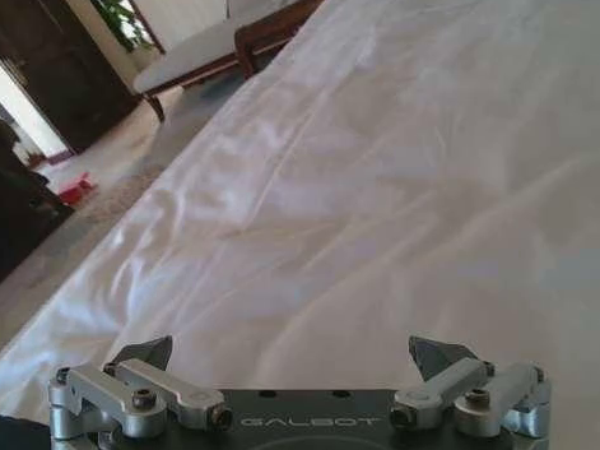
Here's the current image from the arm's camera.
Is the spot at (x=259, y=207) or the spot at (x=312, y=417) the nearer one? The spot at (x=312, y=417).
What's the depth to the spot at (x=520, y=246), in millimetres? Roughly 308 mm.
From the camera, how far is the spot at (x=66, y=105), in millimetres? Roughly 4451 mm.
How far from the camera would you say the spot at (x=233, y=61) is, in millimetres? Roughly 3266 mm.
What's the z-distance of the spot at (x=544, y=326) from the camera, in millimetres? Roughly 261 mm.
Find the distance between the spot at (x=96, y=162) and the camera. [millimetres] Roughly 3930 mm.
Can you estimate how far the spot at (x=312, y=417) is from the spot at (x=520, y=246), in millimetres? Roughly 227 mm.
